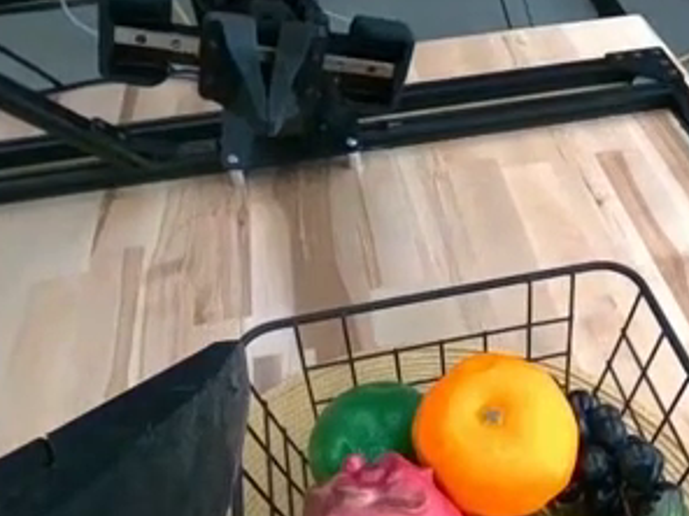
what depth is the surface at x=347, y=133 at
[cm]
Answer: 69.1 cm.
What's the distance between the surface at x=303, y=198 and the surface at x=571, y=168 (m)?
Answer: 0.241 m.
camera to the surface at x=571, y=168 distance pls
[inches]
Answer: 26.0 in.
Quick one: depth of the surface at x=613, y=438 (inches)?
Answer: 14.2 in.
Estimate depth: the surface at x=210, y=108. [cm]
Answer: 77.3 cm.
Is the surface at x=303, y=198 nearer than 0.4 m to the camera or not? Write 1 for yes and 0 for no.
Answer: 0
